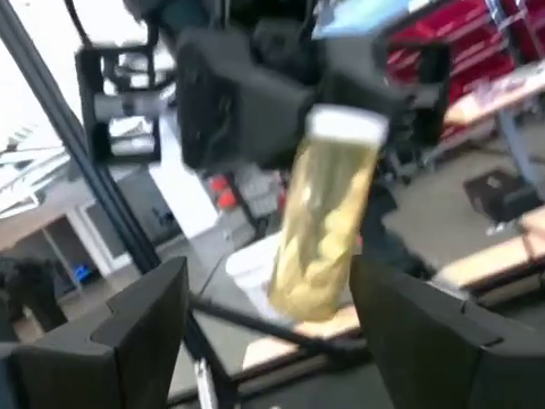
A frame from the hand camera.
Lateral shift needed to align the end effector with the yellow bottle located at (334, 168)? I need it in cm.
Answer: 2 cm to the right
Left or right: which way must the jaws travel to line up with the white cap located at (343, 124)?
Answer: right
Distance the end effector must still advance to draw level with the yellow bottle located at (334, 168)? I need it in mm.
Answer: 8 mm
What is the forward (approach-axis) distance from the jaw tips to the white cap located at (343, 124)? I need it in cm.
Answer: 1 cm
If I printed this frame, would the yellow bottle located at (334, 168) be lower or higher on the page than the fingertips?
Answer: higher
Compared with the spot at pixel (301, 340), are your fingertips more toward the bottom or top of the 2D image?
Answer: top
